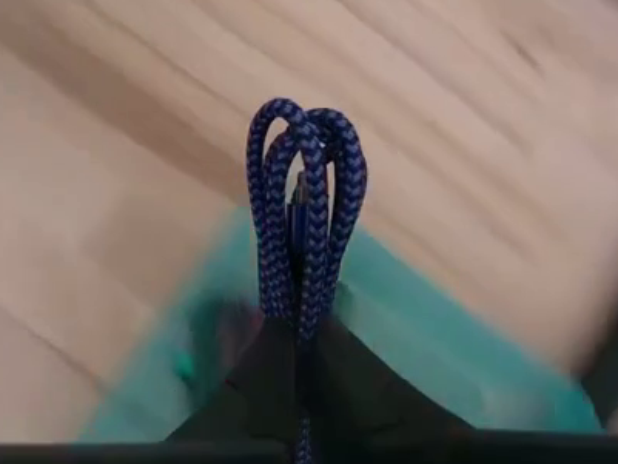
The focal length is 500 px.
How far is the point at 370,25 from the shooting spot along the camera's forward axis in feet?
1.016

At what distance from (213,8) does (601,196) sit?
0.844 ft

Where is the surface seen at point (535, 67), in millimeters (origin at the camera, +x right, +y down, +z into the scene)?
(137, -100, 328)

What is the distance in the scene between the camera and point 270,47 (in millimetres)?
294

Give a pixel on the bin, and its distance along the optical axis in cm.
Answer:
[481,381], 29.0 cm

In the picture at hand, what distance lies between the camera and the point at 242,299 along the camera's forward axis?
0.881 feet

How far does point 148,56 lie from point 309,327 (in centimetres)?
23.5

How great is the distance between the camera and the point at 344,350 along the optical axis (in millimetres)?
87

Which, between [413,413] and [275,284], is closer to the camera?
[413,413]

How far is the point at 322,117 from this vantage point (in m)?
0.103

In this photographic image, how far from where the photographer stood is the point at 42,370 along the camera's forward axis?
242mm

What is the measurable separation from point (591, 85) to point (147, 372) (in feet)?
1.035

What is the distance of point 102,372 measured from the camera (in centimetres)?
24.8

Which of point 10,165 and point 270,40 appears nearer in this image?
point 10,165

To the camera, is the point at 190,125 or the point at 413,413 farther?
the point at 190,125

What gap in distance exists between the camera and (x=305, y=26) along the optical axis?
30.1cm

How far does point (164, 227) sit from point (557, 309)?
0.231m

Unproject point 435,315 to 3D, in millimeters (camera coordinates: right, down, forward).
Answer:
(70, 47, 291)
